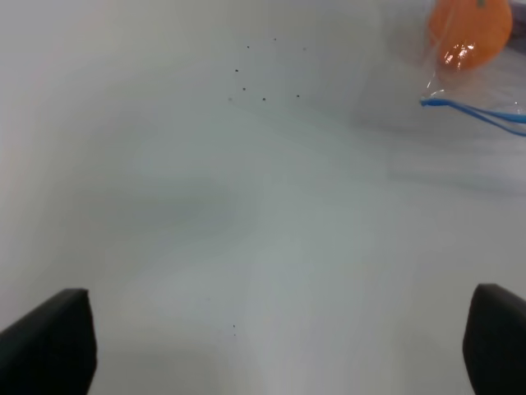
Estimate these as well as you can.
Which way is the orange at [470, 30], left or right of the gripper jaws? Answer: To center on the orange at [470, 30], the arm must translate right.
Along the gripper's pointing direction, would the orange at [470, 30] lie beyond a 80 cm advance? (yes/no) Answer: no
